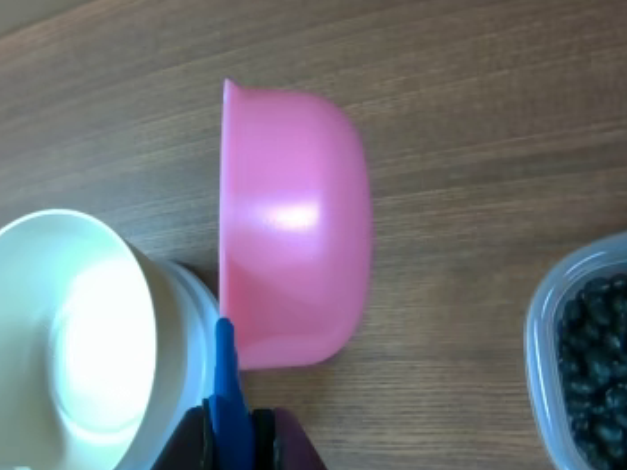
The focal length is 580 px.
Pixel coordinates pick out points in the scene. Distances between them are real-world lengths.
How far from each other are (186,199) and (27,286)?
126 mm

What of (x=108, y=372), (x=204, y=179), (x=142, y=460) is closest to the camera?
(x=142, y=460)

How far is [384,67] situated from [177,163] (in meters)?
0.165

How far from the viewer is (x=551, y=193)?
1.109 ft

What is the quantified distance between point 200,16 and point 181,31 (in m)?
0.020

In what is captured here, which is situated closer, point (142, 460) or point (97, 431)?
point (142, 460)

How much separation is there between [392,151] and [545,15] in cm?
11.9

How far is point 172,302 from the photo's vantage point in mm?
325

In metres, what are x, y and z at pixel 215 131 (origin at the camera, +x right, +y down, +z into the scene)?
(-0.074, -0.077, 0.423)

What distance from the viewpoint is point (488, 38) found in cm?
37.0

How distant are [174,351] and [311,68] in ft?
0.714

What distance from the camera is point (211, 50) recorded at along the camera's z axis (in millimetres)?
441

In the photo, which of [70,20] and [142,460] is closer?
[142,460]

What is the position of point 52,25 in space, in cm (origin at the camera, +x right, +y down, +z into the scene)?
(-24.4, -19.6, 51.3)

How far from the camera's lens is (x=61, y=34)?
506 millimetres

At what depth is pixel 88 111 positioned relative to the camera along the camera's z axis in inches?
18.65

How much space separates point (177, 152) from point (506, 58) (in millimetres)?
234

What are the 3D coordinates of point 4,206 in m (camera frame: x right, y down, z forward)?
(-0.275, -0.025, 0.484)

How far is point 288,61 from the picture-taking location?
1.362 feet

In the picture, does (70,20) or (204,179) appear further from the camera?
(70,20)

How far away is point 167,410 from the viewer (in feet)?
1.000

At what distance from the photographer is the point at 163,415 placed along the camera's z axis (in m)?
0.301

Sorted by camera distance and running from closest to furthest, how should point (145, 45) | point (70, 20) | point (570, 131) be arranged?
point (570, 131), point (145, 45), point (70, 20)
